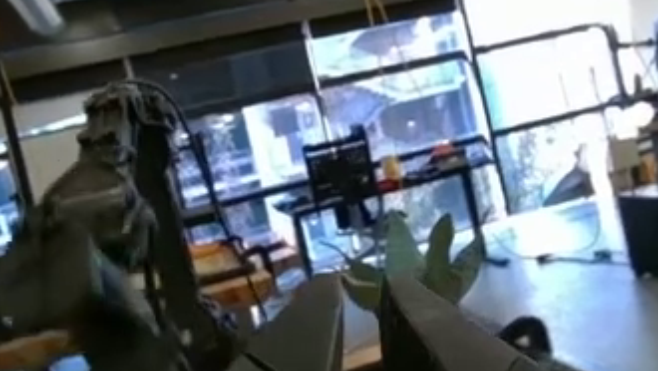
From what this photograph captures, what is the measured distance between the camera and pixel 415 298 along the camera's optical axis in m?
0.095

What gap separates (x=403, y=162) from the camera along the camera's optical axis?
186.60 inches

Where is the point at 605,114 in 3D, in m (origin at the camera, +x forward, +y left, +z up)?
(4.995, -2.099, 0.539)

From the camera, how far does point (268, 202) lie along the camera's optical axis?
4.684 meters

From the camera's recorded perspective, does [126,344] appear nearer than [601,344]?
Yes

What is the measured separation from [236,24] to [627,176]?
2941 millimetres

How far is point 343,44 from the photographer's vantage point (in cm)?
484.5

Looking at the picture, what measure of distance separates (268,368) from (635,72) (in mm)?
5317

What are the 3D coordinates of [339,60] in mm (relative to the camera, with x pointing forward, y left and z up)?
(4842, -75, 924)

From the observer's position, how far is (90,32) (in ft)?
14.905

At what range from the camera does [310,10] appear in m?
4.789

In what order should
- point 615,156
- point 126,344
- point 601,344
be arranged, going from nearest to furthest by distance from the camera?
1. point 126,344
2. point 601,344
3. point 615,156

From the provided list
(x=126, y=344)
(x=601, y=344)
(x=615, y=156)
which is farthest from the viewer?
(x=615, y=156)

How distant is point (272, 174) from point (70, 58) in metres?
1.634

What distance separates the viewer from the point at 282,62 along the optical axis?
476.5 centimetres

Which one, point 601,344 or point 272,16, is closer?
point 601,344

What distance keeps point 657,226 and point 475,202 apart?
5.586 ft

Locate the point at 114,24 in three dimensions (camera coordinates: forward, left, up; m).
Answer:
(4.569, 1.524, 1.138)

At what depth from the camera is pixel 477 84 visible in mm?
4990

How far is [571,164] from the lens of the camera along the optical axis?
5076 mm

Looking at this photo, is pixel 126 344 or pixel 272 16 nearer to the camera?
pixel 126 344

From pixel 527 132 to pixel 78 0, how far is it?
3.441m

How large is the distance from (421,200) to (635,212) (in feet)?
5.086
